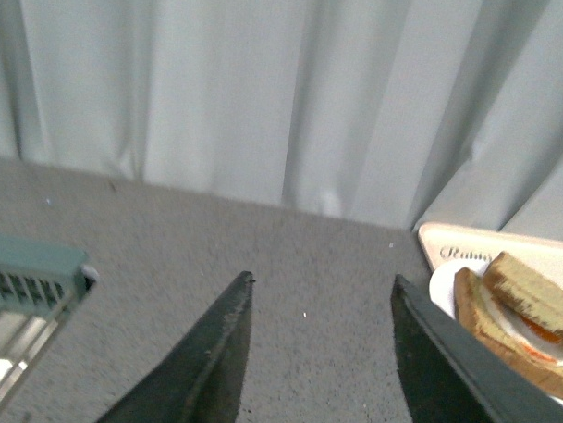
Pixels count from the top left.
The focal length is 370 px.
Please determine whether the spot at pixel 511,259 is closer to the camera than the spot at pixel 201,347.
No.

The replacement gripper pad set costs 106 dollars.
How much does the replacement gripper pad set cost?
106 dollars

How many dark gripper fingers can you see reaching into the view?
You can see two dark gripper fingers.

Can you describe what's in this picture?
A dark grey speckled surface stands in front of a pale grey backdrop, with a sandwich on a white plate and a light tray at the right, part of a grey-green slotted object at the left, and two dark gripper fingers in front.

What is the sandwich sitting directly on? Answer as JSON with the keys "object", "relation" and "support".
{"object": "sandwich", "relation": "on", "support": "white plate"}

